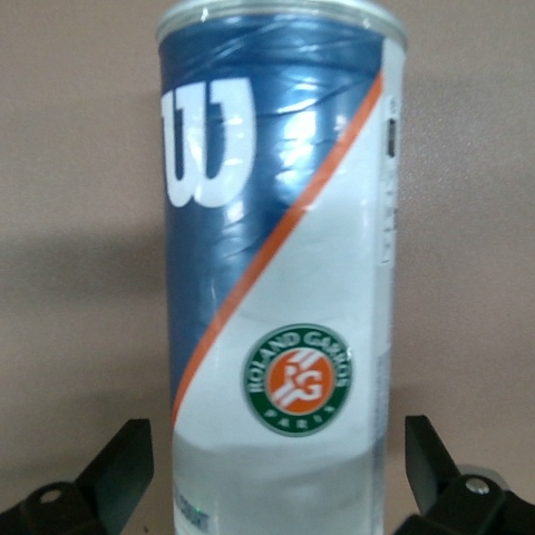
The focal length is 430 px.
tool-frame planar TCP move to the can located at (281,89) (inches)	0 right, 4 up
the can depth (inches)	4
